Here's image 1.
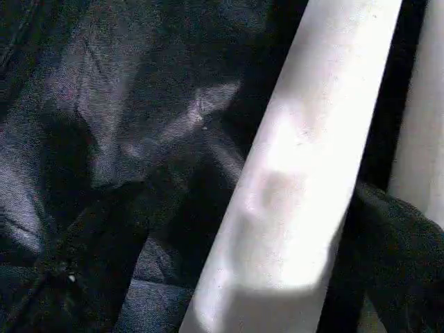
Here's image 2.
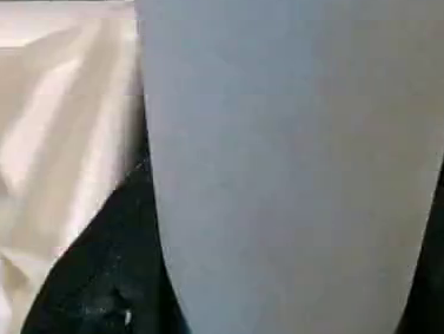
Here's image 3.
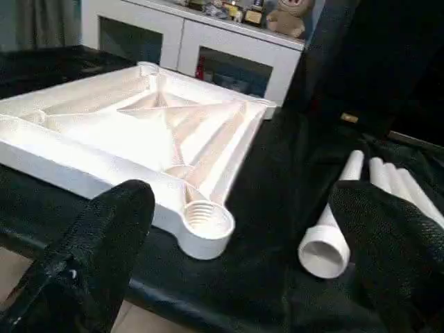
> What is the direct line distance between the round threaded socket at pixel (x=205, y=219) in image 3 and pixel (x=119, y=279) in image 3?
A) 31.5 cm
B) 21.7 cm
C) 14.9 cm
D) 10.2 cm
B
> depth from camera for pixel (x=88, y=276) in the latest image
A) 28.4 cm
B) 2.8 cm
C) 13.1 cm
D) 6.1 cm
D
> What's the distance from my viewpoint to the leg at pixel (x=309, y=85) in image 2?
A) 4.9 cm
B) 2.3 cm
A
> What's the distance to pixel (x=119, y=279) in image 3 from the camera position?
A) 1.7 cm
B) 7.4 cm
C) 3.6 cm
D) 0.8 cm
B
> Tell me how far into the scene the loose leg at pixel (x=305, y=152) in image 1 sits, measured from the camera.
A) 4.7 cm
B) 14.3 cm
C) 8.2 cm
C
